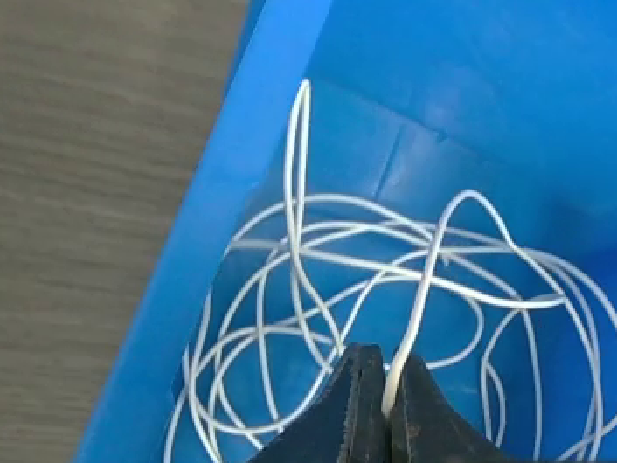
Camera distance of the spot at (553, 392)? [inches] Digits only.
9.2

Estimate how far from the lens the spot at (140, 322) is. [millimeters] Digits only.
112

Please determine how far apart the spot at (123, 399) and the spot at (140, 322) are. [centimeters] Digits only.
1.2

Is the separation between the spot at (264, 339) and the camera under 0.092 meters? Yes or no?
No

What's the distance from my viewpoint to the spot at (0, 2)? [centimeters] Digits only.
22.5

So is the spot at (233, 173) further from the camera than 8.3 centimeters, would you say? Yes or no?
Yes

